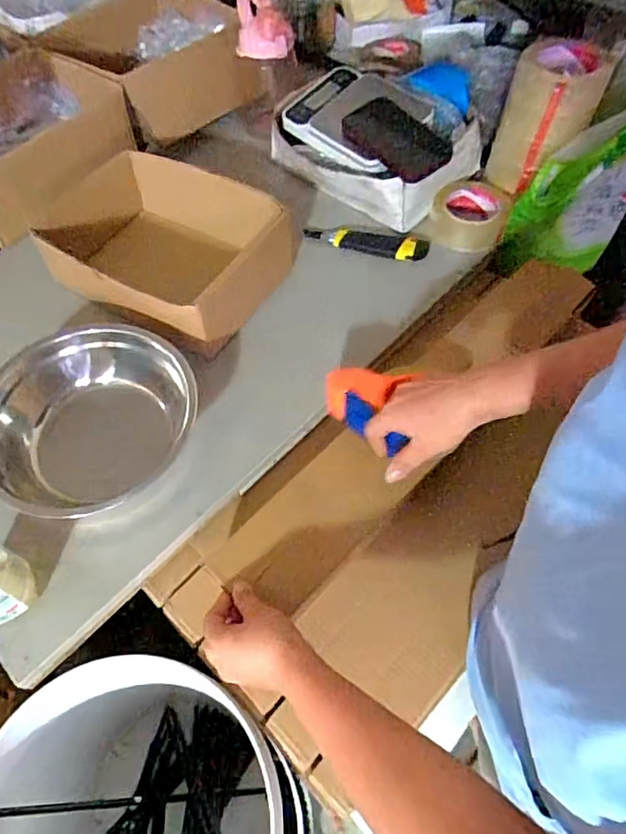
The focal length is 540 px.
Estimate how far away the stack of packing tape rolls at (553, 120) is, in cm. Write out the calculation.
Opposite edges: (577, 40), (510, 196)
Physical size ≈ 23.4 cm
Apparent size = √((577 − 510)² + (196 − 40)²) = 170 px
Depth = focal length × physical size ÷ apparent size = 540 × 23.4 ÷ 170 = 74.3 cm
